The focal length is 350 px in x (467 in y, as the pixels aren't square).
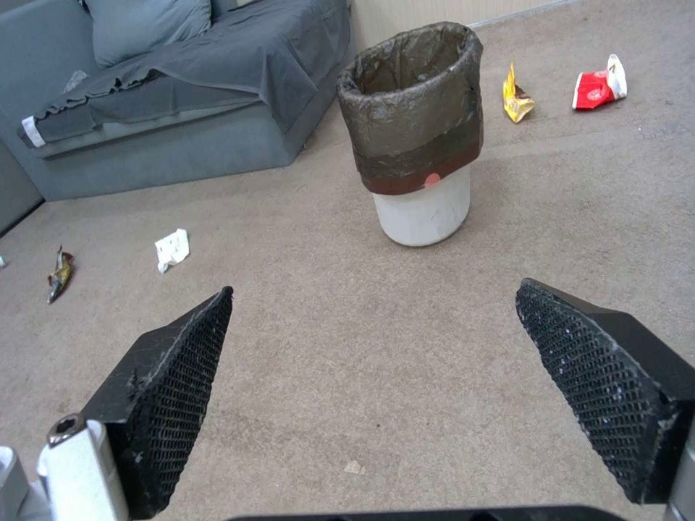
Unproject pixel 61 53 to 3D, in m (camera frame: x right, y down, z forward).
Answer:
(-1.242, -0.688, 1.530)

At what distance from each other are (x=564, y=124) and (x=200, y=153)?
107.9 cm

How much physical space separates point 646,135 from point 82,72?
2031 millimetres

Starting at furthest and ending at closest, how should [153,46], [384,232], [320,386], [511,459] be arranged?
[153,46], [384,232], [320,386], [511,459]

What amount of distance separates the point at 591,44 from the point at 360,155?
91.4 centimetres

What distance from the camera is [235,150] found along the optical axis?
114.6cm

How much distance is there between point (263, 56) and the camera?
37.04 inches

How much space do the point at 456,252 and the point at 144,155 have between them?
115.3 cm

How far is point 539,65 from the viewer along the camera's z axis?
1.075m

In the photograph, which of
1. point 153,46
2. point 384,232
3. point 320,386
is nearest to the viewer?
point 320,386

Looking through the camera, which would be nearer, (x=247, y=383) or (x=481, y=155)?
(x=247, y=383)

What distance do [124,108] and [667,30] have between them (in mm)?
1613

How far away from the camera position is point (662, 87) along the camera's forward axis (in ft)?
2.724

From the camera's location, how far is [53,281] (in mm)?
1056

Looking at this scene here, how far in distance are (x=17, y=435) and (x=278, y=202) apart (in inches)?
26.27

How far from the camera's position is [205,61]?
3.138 ft

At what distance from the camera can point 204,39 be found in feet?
4.031

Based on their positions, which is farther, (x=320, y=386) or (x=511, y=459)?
(x=320, y=386)

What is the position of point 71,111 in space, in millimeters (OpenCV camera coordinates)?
(-925, -383, 1180)

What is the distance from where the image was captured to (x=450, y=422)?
45.9 centimetres

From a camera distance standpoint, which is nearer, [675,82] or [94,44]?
[675,82]

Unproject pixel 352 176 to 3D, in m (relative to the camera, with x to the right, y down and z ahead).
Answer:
(0.017, -0.179, 0.968)

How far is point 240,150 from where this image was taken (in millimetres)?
1141
